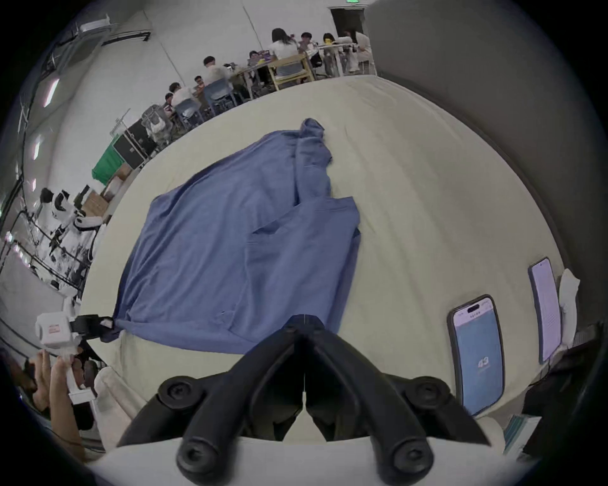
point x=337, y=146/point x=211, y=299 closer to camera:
point x=211, y=299
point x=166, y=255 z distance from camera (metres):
0.33
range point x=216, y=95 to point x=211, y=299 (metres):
3.28
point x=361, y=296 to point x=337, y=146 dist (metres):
0.32
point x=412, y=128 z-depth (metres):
0.34
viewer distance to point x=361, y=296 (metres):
0.21
